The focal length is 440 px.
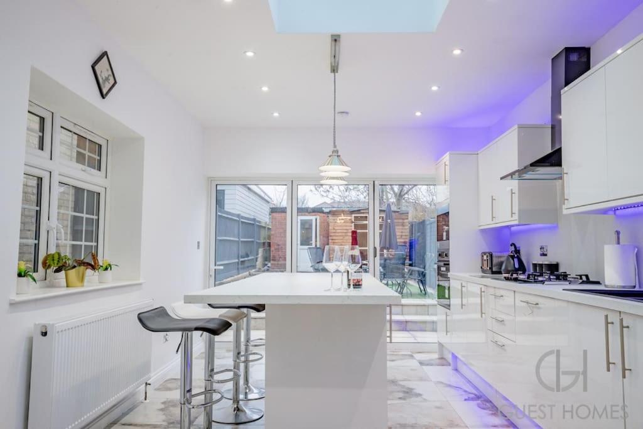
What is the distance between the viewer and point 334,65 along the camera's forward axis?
3.42 m

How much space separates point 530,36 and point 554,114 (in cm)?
65

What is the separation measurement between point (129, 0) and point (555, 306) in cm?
300

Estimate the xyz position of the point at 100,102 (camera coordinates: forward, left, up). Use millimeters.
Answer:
(2957, 1475, 751)

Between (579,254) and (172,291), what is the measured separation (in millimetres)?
3583

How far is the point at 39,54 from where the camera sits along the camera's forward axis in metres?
2.34

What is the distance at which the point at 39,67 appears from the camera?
2338 mm

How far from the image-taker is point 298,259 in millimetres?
5613

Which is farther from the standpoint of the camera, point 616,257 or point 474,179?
point 474,179

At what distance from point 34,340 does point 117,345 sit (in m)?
0.75

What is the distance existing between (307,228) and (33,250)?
334cm

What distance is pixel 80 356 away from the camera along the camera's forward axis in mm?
2545

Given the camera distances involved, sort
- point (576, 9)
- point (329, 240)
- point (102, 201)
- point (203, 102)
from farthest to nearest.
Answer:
1. point (329, 240)
2. point (203, 102)
3. point (102, 201)
4. point (576, 9)

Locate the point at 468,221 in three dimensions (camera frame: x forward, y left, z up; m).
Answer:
(4.58, -1.52, -0.07)

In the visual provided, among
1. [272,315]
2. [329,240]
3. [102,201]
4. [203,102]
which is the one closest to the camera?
[272,315]

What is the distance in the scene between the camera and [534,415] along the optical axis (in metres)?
2.58

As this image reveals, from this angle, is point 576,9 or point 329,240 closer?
point 576,9

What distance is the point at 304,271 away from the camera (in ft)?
18.2

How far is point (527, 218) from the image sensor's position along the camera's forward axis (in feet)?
11.6

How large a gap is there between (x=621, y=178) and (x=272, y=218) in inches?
158

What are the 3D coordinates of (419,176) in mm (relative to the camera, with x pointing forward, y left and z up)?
(5453, -1204, 464)

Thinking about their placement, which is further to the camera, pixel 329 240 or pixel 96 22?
pixel 329 240

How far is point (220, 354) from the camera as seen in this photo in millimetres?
4977
